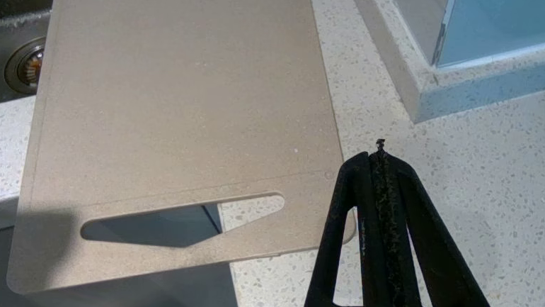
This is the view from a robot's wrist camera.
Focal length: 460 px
[request] Compare the depth of the spot at <25, 30> and the spot at <231, 142>; which is closer to the camera?
[reply] The spot at <231, 142>
[request] Depth reading at the spot at <380, 131>? (in millimeters) No need to be exact. Say it as you would aloud.
[reply] Three hundred fifty-five millimetres
[request] Estimate depth: the spot at <88, 8>. (in millimeters) No need to be exact. Say it as you would aloud.
[reply] Four hundred seventy-three millimetres
[request] The spot at <260, 275> or the spot at <69, 166>: which one is farther away from the camera?
[reply] The spot at <69, 166>
[request] What's the 3D distance the spot at <88, 8> to the spot at <260, 275>? (in millimeters) No need to be exact. Say it as you would aloud.
[reply] Three hundred twenty millimetres
[request] How much distance separates the camera from the spot at <280, 163>? (in millimeters) No need to be exact. Say it as you would aloud.
[reply] Three hundred fifty-one millimetres
[request] In the actual world, the spot at <380, 131> is how far from the spot at <25, 30>? (in millimeters) No need to be exact. Say it as you would aloud.
[reply] Six hundred seventy-eight millimetres
